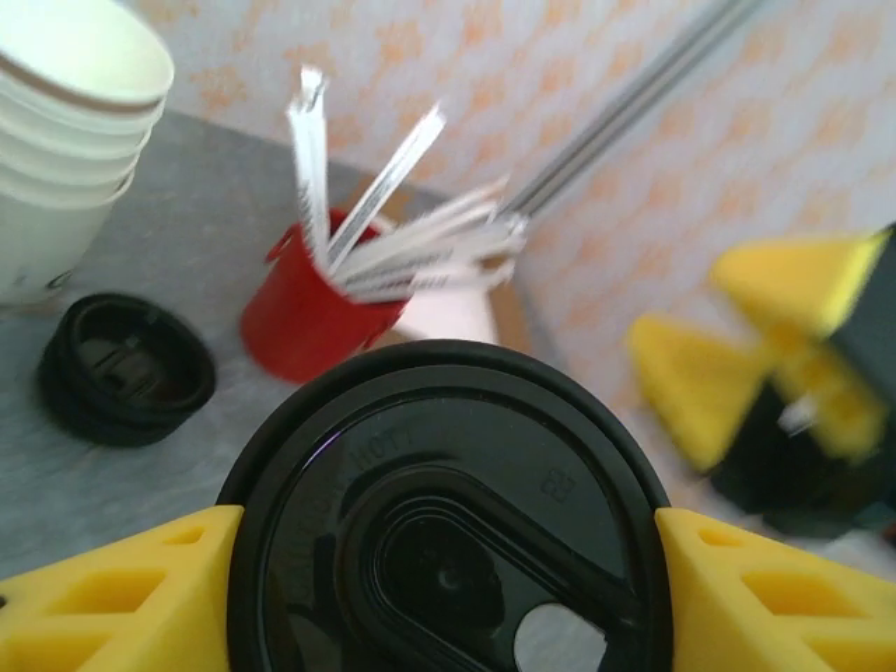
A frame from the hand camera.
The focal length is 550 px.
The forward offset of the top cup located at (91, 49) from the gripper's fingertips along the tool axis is 22.7cm.
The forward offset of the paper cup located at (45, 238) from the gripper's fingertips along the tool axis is 22.4cm.
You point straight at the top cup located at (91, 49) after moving 17.4cm left and 8.2cm up.
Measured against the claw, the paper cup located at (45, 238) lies left.
